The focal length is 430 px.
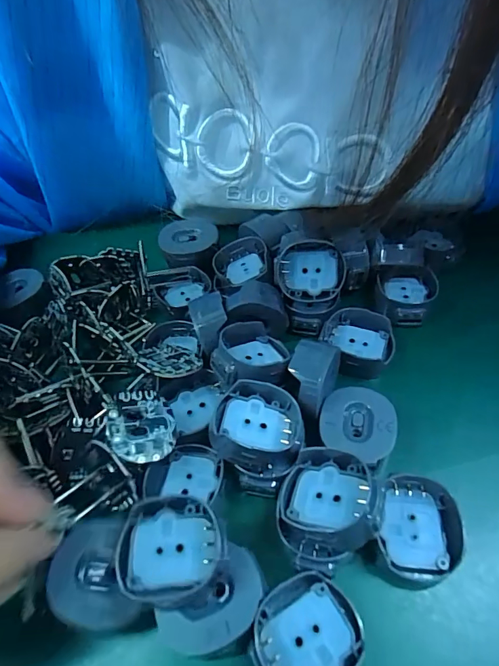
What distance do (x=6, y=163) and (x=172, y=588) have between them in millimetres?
222

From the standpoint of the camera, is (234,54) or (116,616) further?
(234,54)

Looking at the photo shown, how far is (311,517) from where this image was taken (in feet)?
0.40

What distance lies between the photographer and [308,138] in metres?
0.18

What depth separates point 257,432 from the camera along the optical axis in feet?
0.46

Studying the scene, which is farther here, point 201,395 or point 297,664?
point 201,395

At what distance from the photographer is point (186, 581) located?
109 mm

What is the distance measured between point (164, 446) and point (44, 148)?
156 mm

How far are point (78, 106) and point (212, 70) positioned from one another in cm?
6.2

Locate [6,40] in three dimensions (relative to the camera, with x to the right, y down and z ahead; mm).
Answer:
(-92, -111, 163)

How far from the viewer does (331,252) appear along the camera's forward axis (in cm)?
17.6

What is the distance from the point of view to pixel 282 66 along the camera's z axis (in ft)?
0.54

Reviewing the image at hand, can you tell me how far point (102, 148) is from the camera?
20.8 cm

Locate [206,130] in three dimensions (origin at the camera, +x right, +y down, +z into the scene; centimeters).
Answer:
(-1.9, -8.8, 18.7)

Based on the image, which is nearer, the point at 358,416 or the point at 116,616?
the point at 116,616

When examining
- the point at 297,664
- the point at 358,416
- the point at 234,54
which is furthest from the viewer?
the point at 234,54

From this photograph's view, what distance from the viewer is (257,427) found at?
0.457ft

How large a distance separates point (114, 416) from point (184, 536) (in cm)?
4.3

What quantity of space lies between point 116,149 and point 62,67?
40 mm

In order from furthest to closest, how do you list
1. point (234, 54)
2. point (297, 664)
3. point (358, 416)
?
1. point (234, 54)
2. point (358, 416)
3. point (297, 664)

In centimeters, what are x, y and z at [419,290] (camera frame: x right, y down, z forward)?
(7.5, -1.9, 19.0)

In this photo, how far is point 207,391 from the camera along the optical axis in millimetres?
165
